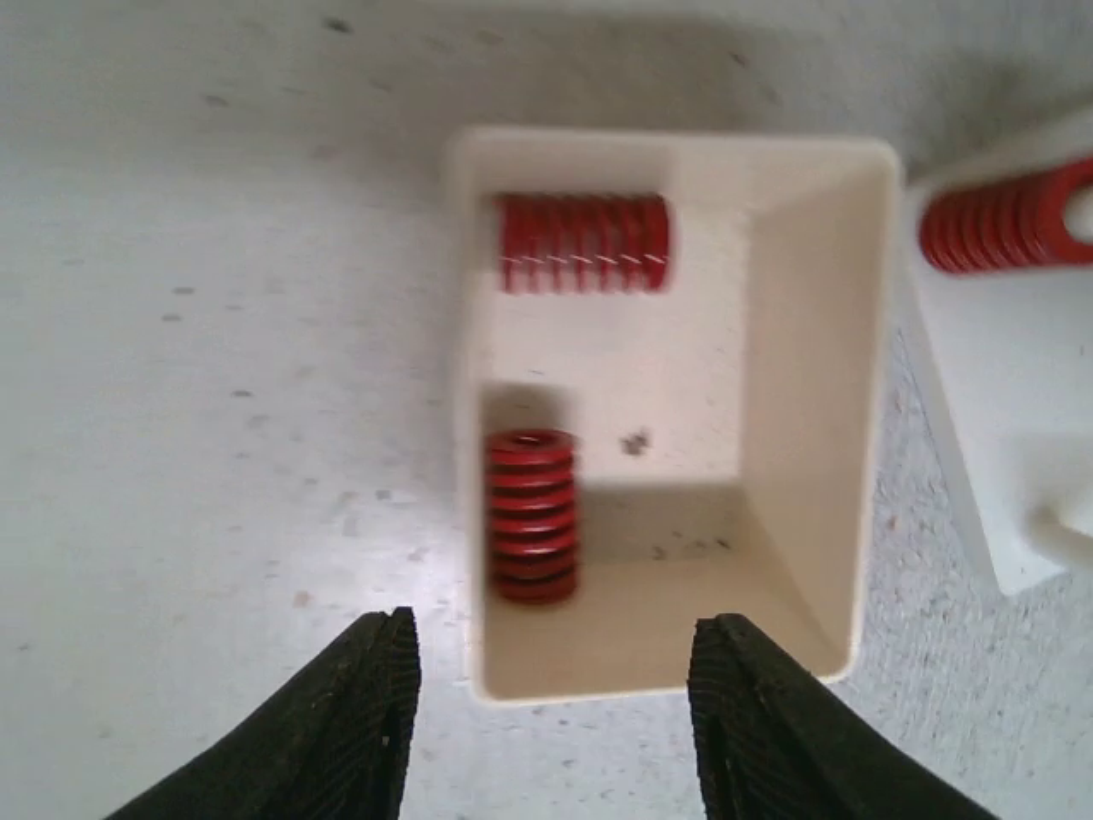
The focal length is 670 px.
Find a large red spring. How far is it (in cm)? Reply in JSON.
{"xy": [605, 243], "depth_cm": 19.4}
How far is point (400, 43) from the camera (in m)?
0.208
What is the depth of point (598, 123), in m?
0.219
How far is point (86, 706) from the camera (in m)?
0.234
